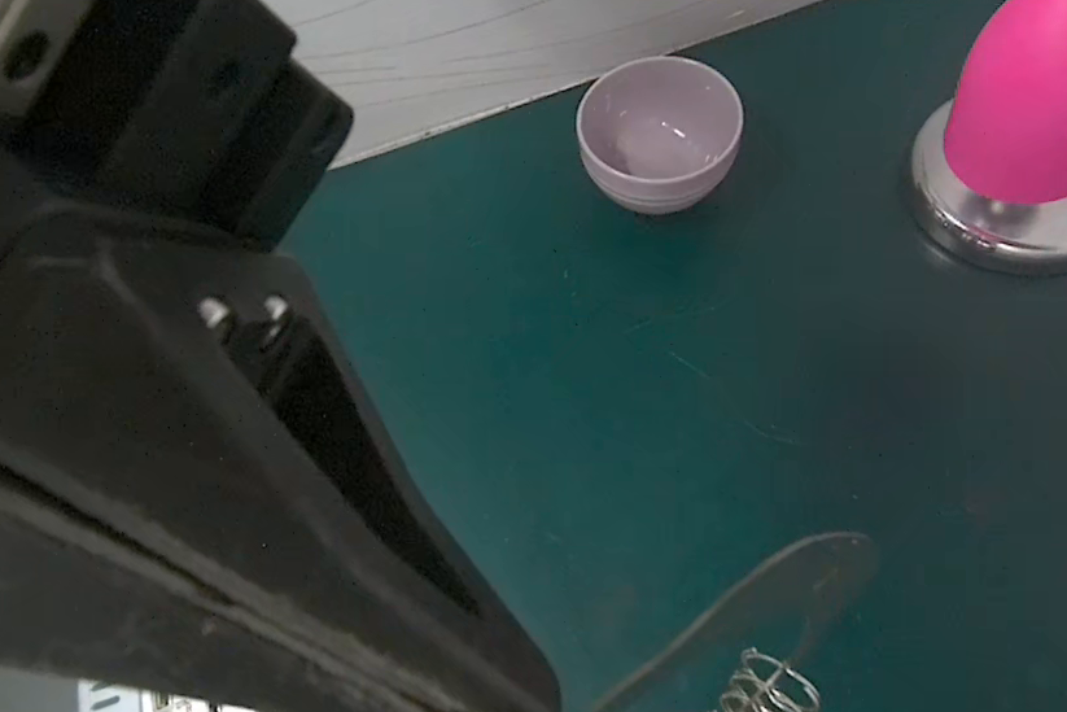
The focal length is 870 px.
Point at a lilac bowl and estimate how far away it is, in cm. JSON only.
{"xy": [655, 125], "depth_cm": 70.5}
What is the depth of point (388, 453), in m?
0.141
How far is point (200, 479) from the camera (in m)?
0.101
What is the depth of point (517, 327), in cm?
64.0
